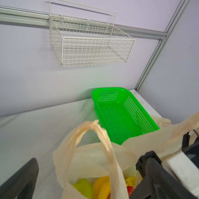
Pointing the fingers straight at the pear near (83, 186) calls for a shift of 30 millimeters to the left and 297 millimeters down.
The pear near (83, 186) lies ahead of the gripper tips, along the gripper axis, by 145 millimeters.
